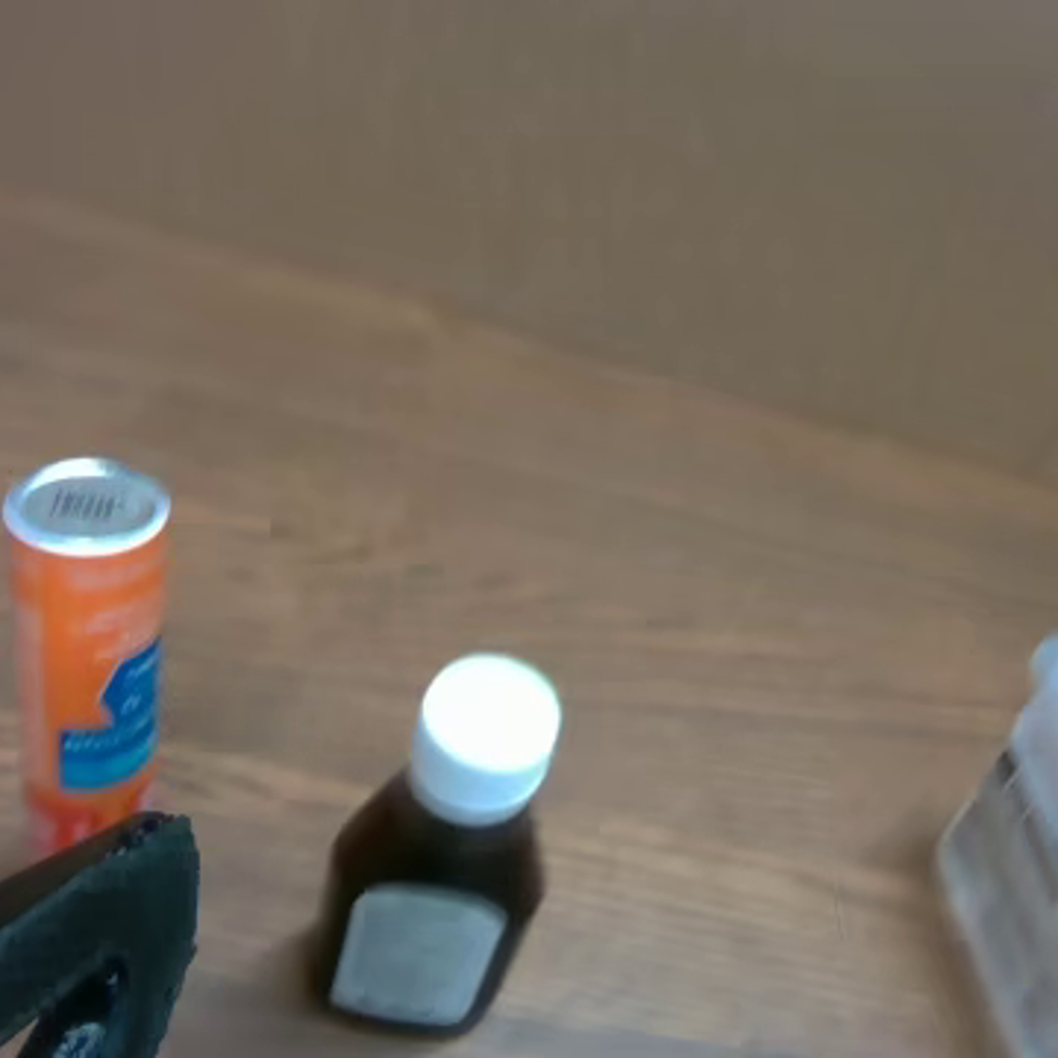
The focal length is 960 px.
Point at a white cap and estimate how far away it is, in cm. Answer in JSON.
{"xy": [492, 709], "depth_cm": 20.5}
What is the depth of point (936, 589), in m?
0.529
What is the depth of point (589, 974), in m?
0.284
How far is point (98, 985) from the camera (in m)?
0.081
